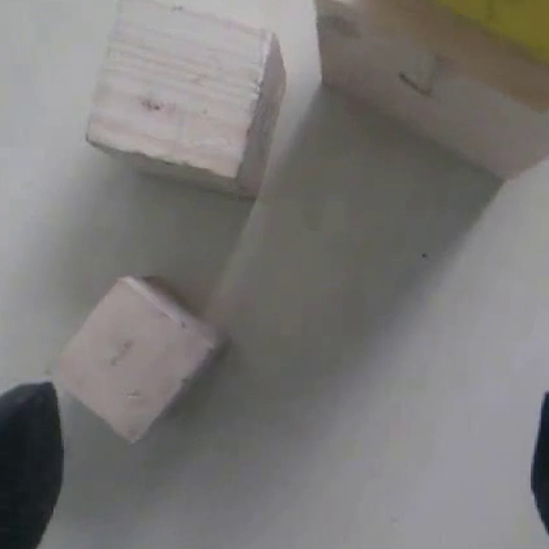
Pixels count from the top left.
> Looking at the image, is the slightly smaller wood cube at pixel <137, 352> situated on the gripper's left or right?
left
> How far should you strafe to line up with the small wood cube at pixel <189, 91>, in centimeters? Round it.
4 cm left
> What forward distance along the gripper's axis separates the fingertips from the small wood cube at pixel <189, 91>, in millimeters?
approximately 105 mm
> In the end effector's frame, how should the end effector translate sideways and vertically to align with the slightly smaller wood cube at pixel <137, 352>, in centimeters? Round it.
5 cm left and 3 cm down
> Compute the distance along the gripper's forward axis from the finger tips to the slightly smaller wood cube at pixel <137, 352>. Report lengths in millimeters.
approximately 84 mm
